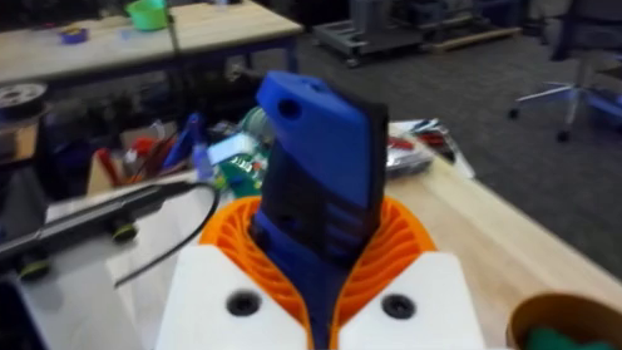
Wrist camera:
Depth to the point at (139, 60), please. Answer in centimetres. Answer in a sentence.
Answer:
Relative to the camera, the point at (139, 60) sits at a depth of 209.7 cm.
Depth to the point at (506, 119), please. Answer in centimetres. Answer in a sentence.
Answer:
Relative to the camera, the point at (506, 119) sits at a depth of 302.5 cm.
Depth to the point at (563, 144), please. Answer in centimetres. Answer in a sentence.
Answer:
Relative to the camera, the point at (563, 144) sits at a depth of 272.0 cm.
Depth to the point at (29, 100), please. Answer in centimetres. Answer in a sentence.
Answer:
Relative to the camera, the point at (29, 100) sits at a depth of 152.7 cm.
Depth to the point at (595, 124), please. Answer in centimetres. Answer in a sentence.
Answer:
Relative to the camera, the point at (595, 124) sits at a depth of 292.5 cm.
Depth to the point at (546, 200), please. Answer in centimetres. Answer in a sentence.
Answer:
Relative to the camera, the point at (546, 200) sits at a depth of 226.5 cm.
